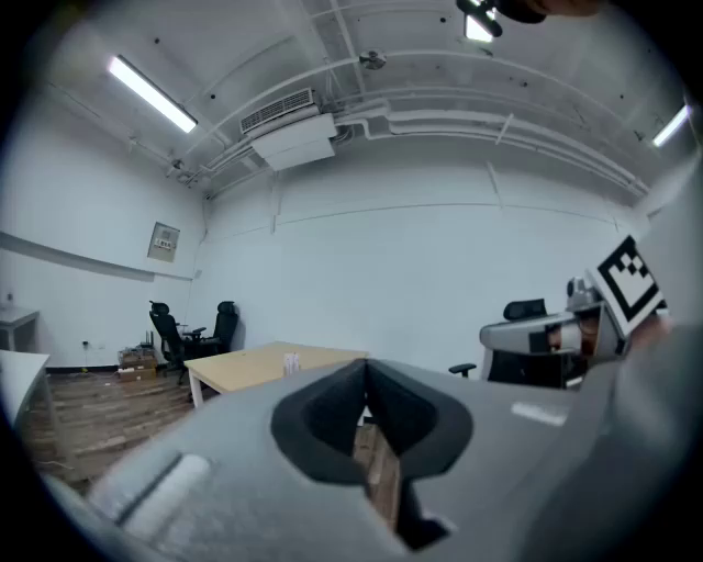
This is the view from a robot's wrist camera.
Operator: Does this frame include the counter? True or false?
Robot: True.
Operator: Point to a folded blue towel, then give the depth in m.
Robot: I can't tell, because I don't see any folded blue towel.
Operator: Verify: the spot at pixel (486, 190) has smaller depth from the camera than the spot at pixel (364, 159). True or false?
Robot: True.
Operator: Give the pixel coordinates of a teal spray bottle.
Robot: I can't tell, because I don't see any teal spray bottle.
